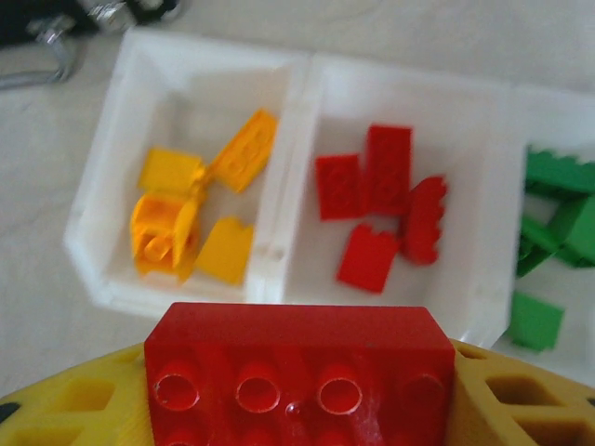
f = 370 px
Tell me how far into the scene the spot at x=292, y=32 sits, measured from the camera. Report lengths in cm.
31.3 centimeters

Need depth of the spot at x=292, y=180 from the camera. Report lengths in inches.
8.3 inches

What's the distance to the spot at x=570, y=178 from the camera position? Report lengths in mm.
246 millimeters

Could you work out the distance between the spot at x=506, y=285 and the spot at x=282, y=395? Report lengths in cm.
16.8 centimeters

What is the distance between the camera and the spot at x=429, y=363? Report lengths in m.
0.072 meters

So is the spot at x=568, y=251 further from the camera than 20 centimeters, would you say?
yes

